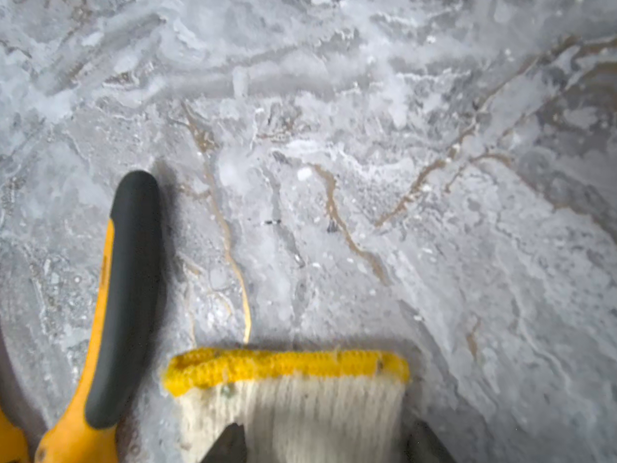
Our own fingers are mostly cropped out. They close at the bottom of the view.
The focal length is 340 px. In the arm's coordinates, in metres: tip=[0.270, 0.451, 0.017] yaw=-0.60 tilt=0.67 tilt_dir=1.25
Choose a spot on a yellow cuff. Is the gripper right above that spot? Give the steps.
Yellow cuff: at (286, 363)
Where the gripper would land: (330, 443)
Gap right in the picture ~ -0.012 m
Gap up in the picture ~ 0.021 m
Picture right, in the arm's axes = (cos(yaw), sin(yaw)) = (cos(-0.60), sin(-0.60)) = (0.825, -0.565)
Picture up, in the arm's axes = (-sin(yaw), cos(yaw)) = (0.565, 0.825)
Move = gap right * picture right + gap up * picture up = -0.012 * (0.825, -0.565) + 0.021 * (0.565, 0.825) = (0.002, 0.024) m
Goal = tip + move = (0.270, 0.451) + (0.002, 0.024) = (0.272, 0.475) m
Length of the move = sqrt(0.002**2 + 0.024**2) = 0.024 m
Lined up (within 0.02 m)? 0.024 >= 0.02, so no
